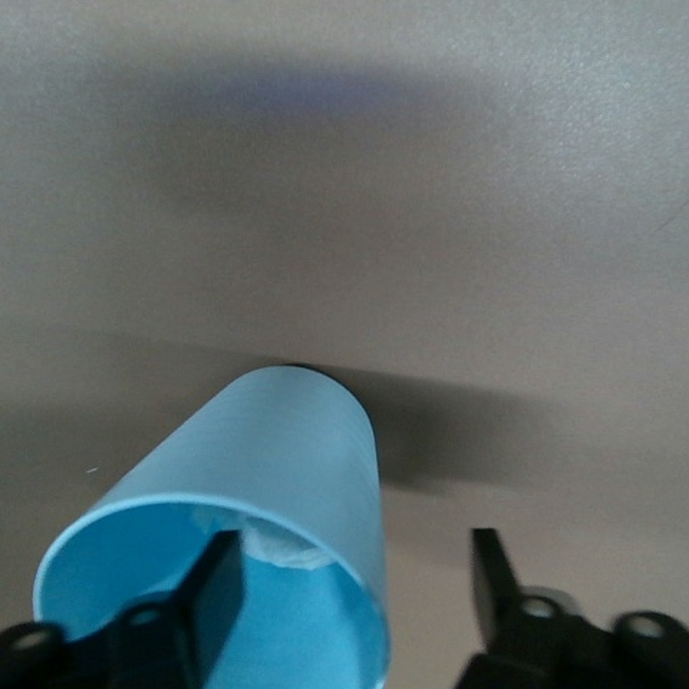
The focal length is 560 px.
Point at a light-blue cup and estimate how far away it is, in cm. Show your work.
Location: (273, 462)
Endpoints: (69, 527), (381, 527)
Size in pixels = 381 - 69 = 312 px
Real size ≈ 6.7 cm
Distance from the camera = focal length * real size / size in pixels = 560 * 6.7 / 312 = 12.0 cm
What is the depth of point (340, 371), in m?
0.177
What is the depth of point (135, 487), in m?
0.111
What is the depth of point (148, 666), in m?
0.089
